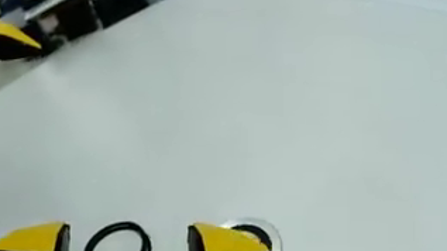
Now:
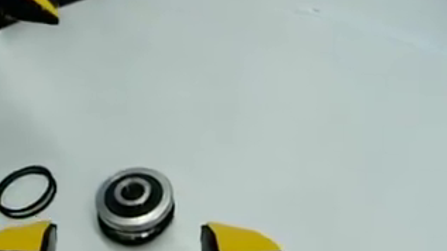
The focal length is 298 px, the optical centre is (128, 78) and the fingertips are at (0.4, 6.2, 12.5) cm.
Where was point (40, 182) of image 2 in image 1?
[132, 240]
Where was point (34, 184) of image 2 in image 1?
[126, 243]
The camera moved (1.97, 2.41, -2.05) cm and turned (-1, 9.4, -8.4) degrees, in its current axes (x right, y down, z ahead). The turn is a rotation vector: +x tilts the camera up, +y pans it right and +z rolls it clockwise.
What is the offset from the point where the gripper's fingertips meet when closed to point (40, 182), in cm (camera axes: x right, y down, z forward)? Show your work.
Same point in image 1: (132, 240)
Lens distortion: too large to triangulate
Estimated depth ≈ 19.3 cm
Right of the camera ≈ -6.2 cm
Down from the camera ≈ 7.3 cm
From the fingertips = (right, down, depth) − fingertips = (-6.2, 7.3, 19.3) − (0.4, 6.2, 12.5) = (-6.6, 1.1, 6.8) cm
Between the fingers? no
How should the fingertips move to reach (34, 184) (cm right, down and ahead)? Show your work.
Same point in image 1: (126, 243)
Lens distortion: too large to triangulate
Estimated depth ≈ 19.2 cm
Right of the camera ≈ -6.6 cm
Down from the camera ≈ 7.4 cm
From the fingertips = (right, down, depth) − fingertips = (-6.6, 7.4, 19.2) − (0.4, 6.2, 12.5) = (-7.0, 1.2, 6.7) cm
Between the fingers? no
